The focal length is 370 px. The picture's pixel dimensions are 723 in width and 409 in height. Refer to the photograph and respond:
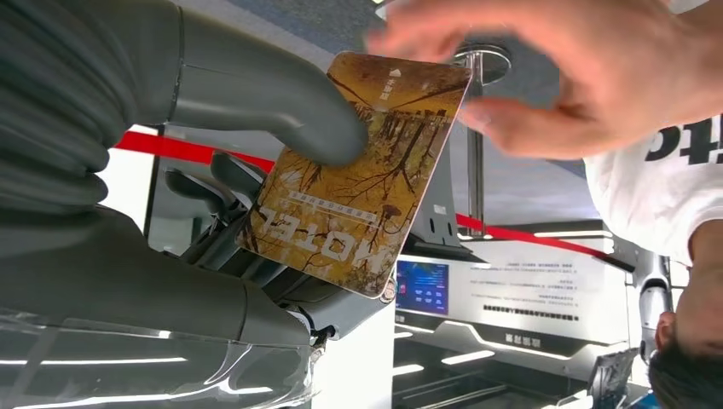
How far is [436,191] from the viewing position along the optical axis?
4.231 ft

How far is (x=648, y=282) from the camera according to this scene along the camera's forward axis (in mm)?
1438
